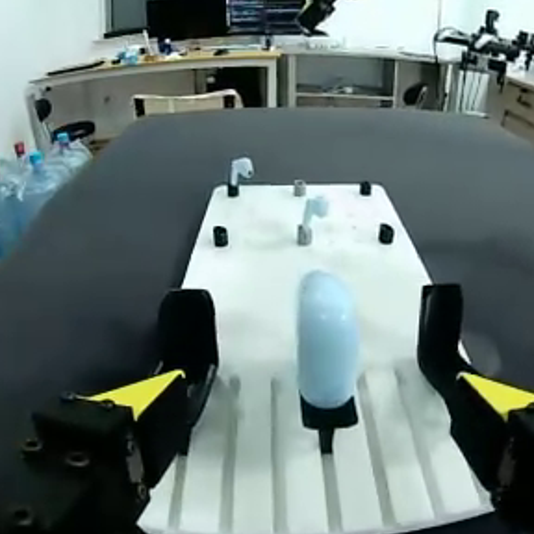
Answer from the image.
the case measured width (millimeters): 22
the case z-depth (millimeters): 134
